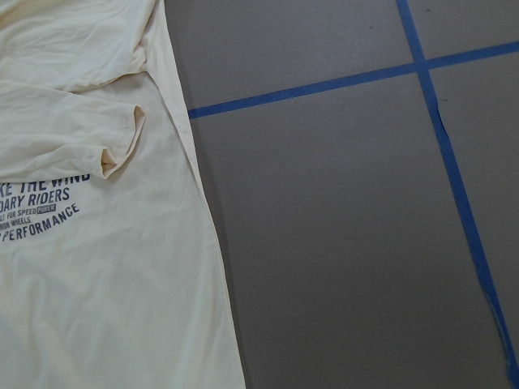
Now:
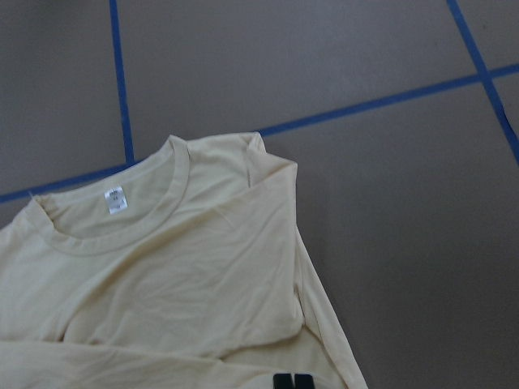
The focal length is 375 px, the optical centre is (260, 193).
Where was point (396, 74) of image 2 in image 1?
[323, 59]
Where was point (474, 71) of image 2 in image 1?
[411, 60]
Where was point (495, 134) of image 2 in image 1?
[424, 132]
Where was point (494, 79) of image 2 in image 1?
[431, 70]
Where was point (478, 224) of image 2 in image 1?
[392, 234]
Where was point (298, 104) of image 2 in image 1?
[214, 88]
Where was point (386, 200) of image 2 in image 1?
[294, 200]
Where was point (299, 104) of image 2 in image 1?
[215, 88]
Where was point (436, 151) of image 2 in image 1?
[356, 147]
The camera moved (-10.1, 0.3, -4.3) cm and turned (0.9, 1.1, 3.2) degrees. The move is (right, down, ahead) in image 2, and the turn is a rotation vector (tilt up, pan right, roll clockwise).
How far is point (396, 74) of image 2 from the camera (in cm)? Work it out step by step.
Match in image 1: (323, 59)
Lens distortion: small
With the camera's turn undone = (323, 59) rotated by (-0.9, -1.1, -3.2) degrees = (308, 63)
Shift in x = 308 - 396 = -88 px
Pixels from centre = 308 - 260 = 48 px
Depth = (focal length * move right - pixels from centre * move ahead) / shift = (375 * (-10.1) - 48 * (-4.3)) / (-88) = (-3787.5 - (-206.4)) / (-88) = -3581.1 / (-88) = 40.7 cm
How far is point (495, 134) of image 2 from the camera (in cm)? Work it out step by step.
Match in image 1: (424, 132)
Lens distortion: small
With the camera's turn undone = (424, 132) rotated by (-0.9, -1.1, -3.2) degrees = (412, 130)
Shift in x = 412 - 495 = -83 px
Pixels from centre = 412 - 260 = 152 px
Depth = (focal length * move right - pixels from centre * move ahead) / shift = (375 * (-10.1) - 152 * (-4.3)) / (-83) = (-3787.5 - (-653.6)) / (-83) = -3133.9 / (-83) = 37.8 cm
